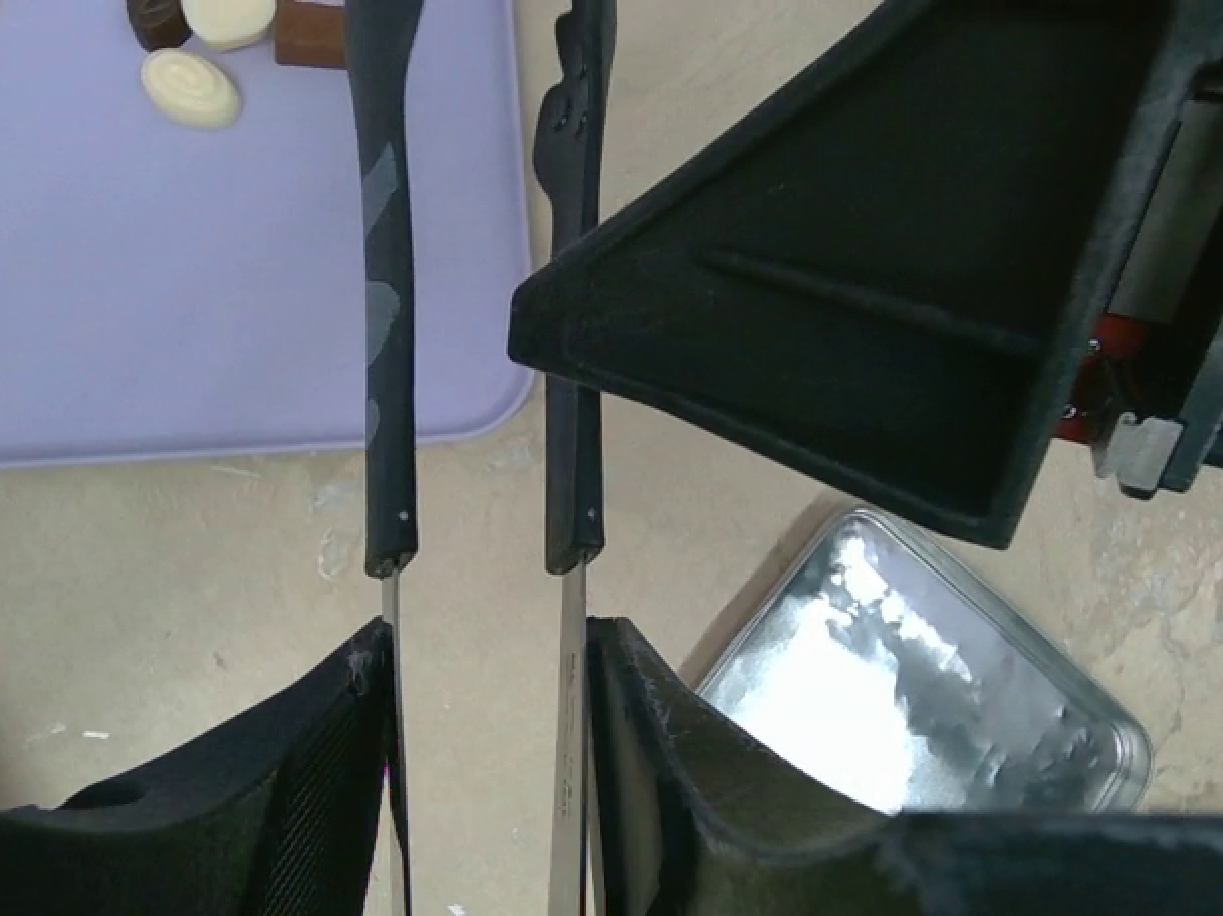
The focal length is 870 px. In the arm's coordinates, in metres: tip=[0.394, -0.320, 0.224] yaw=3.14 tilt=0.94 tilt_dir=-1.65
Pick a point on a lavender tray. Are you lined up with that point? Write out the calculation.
Lavender tray: pixel (23, 276)
Going straight down, the gripper lands at: (481, 607)
Error right in the picture: about -0.180 m
Error up in the picture: about 0.129 m
Picture right, in the arm's axes = (cos(yaw), sin(yaw)) = (cos(3.14), sin(3.14)) = (-1.000, 0.002)
Picture up, in the arm's axes = (-sin(yaw), cos(yaw)) = (-0.002, -1.000)
Move = error right * picture right + error up * picture up = -0.180 * (-1.000, 0.002) + 0.129 * (-0.002, -1.000) = (0.180, -0.129) m
New position = tip + move = (0.394, -0.320) + (0.180, -0.129) = (0.574, -0.449) m
Distance to move = sqrt(0.180^2 + (-0.129)^2) = 0.221 m
Lined up (within 0.02 m)? 0.221 >= 0.02, so no
